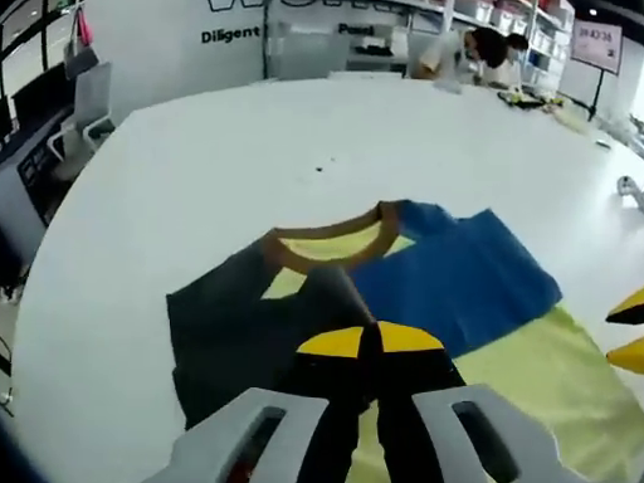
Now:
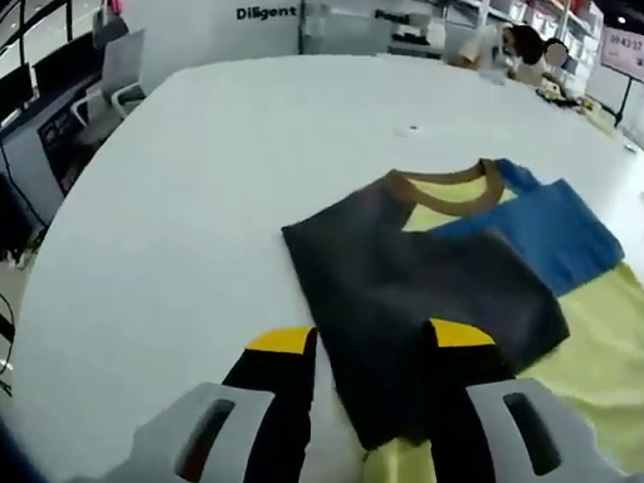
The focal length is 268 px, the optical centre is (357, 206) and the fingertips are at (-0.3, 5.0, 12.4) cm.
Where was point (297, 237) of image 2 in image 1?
[173, 307]
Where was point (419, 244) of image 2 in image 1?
[279, 313]
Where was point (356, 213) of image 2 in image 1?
[213, 285]
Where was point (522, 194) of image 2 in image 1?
[423, 238]
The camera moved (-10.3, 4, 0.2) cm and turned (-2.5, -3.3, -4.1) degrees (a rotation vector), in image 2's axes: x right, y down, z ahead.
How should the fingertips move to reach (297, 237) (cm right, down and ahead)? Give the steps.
In image 1: (173, 307)
Lens distortion: too large to triangulate
Estimated depth: about 18.2 cm
Right of the camera = (x - centre x) * depth / focal length = (297 - 357) * 18.2 / 268 = -4.1 cm
Down from the camera = (y - centre y) * depth / focal length = (237 - 206) * 18.2 / 268 = 2.1 cm
From the fingertips = (right, down, depth) - fingertips = (-4.1, 2.1, 18.2) - (-0.3, 5.0, 12.4) = (-3.8, -2.9, 5.8) cm
Is that point where the fingertips would close? no
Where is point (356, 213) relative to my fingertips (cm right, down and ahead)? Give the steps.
In image 1: (213, 285)
Lens distortion: too large to triangulate
Estimated depth: about 20.3 cm
Right of the camera = (x - centre x) * depth / focal length = (356 - 357) * 20.3 / 268 = -0.1 cm
Down from the camera = (y - centre y) * depth / focal length = (213 - 206) * 20.3 / 268 = 0.5 cm
From the fingertips = (right, down, depth) - fingertips = (-0.1, 0.5, 20.3) - (-0.3, 5.0, 12.4) = (0.2, -4.5, 7.9) cm
Is that point where the fingertips would close? no
